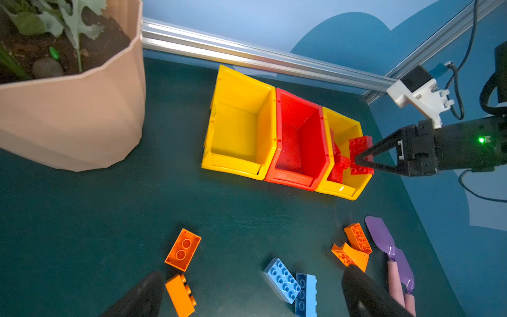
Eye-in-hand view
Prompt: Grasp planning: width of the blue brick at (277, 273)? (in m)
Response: roughly 0.036 m

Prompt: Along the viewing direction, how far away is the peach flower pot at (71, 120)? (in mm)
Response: roughly 154 mm

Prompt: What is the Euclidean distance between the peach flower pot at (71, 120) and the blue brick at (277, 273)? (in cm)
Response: roughly 32.1 cm

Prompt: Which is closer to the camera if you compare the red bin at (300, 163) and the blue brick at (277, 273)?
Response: the blue brick

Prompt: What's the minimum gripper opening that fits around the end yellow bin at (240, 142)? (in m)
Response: roughly 0.119 m

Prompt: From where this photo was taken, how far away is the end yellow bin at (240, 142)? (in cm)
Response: roughly 37.9 cm

